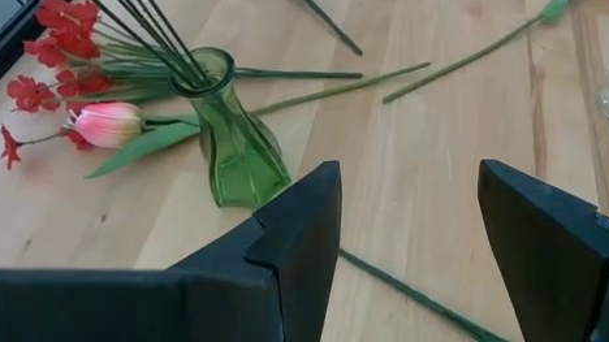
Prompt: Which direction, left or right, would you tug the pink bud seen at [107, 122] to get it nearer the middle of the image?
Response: right

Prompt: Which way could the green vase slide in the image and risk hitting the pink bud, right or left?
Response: left

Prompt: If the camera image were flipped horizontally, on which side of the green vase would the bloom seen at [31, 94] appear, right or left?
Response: right

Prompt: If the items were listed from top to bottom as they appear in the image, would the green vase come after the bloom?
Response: yes

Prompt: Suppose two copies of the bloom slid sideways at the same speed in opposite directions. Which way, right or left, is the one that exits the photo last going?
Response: right

